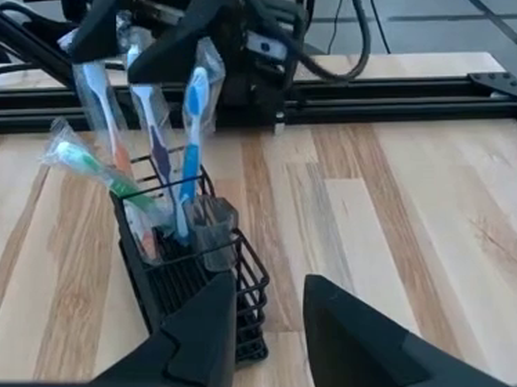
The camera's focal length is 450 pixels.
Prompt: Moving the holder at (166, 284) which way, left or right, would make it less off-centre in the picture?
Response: right

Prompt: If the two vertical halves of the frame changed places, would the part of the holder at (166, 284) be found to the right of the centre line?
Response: yes

